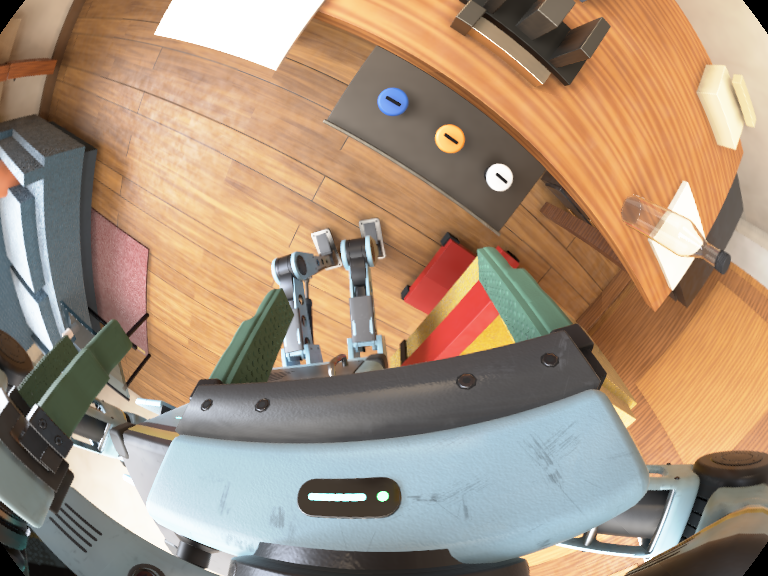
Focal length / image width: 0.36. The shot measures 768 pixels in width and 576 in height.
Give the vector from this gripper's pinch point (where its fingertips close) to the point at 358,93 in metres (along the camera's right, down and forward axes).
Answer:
(-0.033, -0.270, 0.169)

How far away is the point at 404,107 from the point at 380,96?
0.03 meters

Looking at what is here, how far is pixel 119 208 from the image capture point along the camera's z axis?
44.15 inches

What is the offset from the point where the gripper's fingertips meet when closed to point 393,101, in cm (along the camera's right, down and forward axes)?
(1.4, -23.3, 14.3)

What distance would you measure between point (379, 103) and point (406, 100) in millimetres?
35

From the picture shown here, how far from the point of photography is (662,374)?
79.3cm

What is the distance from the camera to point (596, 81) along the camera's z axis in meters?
0.29

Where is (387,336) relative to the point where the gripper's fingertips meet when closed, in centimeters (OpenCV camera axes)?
(2.2, 27.4, 138.7)

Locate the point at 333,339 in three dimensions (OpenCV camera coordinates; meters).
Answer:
(-0.290, 0.296, 1.558)

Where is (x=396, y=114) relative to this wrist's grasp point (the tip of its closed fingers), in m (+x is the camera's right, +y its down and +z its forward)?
(0.018, -0.220, 0.155)

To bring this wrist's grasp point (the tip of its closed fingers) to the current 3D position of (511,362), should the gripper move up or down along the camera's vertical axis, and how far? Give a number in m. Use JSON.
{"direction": "down", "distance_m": 0.020}

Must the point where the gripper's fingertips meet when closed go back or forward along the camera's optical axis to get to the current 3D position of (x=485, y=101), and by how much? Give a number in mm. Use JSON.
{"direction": "forward", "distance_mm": 186}

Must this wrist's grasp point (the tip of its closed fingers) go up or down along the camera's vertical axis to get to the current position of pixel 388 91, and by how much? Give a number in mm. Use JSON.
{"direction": "up", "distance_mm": 247}

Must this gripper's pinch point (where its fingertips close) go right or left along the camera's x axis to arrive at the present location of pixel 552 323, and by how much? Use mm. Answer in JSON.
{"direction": "right", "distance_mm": 59}

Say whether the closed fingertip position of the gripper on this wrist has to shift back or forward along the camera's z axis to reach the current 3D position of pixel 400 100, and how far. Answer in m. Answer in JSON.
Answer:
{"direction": "forward", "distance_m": 0.145}

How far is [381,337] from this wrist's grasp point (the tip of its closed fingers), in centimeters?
58.6

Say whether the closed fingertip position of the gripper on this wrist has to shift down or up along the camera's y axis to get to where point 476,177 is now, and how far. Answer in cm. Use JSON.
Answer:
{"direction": "up", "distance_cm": 16.4}

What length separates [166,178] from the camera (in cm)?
106.7

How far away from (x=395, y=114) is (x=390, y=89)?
0.04 metres

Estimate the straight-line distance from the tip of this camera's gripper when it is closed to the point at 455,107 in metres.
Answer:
0.33
